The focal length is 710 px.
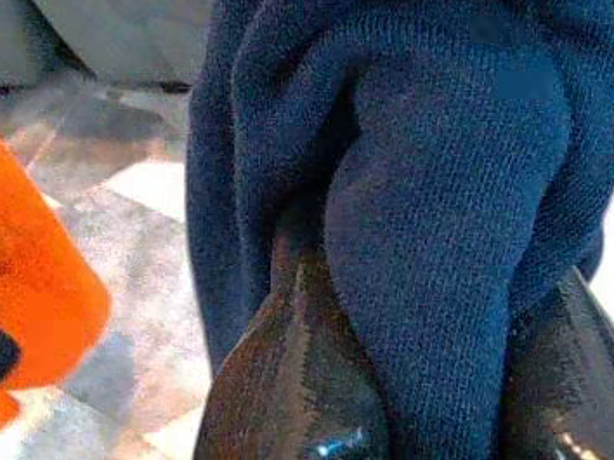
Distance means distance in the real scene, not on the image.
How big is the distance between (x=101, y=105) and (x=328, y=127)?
1269 mm

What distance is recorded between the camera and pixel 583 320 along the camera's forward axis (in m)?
0.067

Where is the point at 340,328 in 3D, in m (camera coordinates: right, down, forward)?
(0.003, 0.009, 0.066)

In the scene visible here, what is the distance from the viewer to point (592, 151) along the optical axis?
0.068 metres

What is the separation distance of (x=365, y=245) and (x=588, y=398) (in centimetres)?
2.3

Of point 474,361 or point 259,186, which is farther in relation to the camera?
point 259,186

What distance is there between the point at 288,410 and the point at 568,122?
0.124 ft

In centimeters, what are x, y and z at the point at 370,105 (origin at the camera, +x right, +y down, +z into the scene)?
(0.7, -1.3, 7.2)

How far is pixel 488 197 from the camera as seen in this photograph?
6.2 centimetres

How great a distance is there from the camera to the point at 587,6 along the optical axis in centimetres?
6.6

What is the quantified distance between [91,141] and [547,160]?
1.240 meters

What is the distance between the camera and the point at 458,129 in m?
0.064

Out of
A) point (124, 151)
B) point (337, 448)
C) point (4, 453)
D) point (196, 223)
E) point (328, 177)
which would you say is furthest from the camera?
point (124, 151)

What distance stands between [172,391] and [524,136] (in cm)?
95.1

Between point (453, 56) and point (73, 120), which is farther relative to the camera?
point (73, 120)

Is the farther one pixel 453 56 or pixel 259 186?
pixel 259 186

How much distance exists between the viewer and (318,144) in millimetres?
85

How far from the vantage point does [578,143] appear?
0.068 meters

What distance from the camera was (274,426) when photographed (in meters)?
0.058

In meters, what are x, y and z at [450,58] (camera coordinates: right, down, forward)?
(0.014, -0.017, 0.067)

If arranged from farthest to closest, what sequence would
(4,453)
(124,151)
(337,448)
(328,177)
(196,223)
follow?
(124,151)
(4,453)
(196,223)
(328,177)
(337,448)

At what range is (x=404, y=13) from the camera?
7.1cm

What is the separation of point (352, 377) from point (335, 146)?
33 mm
